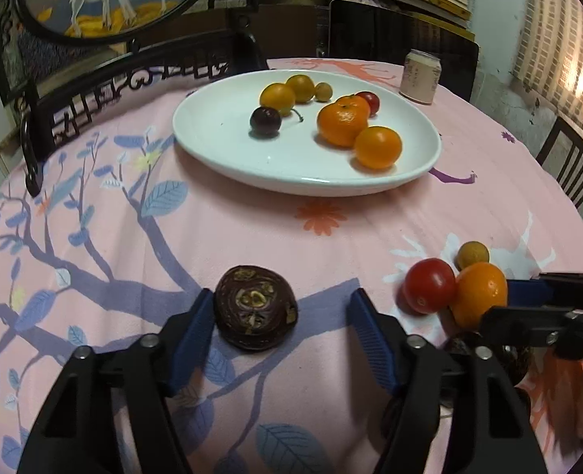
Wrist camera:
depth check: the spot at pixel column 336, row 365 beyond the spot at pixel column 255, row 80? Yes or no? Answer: no
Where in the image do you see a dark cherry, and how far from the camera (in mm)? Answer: column 265, row 120, 198 mm
